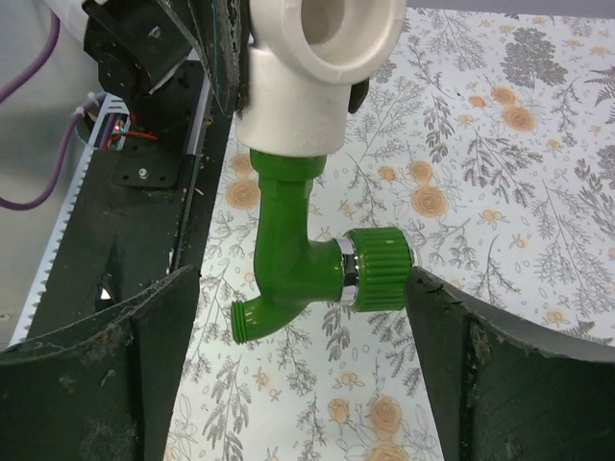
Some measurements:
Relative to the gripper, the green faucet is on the right.
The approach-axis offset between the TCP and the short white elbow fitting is 2.1 centimetres.
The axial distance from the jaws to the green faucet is 1.5 centimetres.
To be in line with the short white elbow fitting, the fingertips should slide 0.5 centimetres right.
